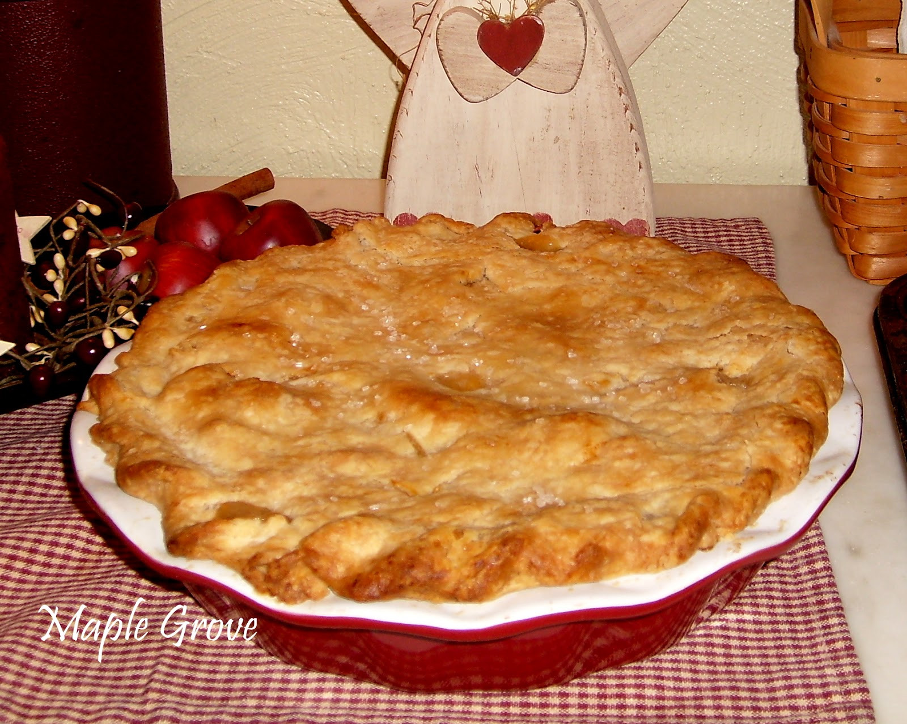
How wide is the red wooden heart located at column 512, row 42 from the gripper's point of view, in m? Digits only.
0.029
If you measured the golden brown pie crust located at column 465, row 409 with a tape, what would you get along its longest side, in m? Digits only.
0.255
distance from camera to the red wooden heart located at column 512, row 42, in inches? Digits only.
25.9
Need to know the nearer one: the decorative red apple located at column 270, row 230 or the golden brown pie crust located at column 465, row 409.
golden brown pie crust
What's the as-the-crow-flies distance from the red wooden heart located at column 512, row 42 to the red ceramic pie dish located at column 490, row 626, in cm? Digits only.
31.0
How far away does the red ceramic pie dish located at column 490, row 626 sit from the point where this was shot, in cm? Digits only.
43.9
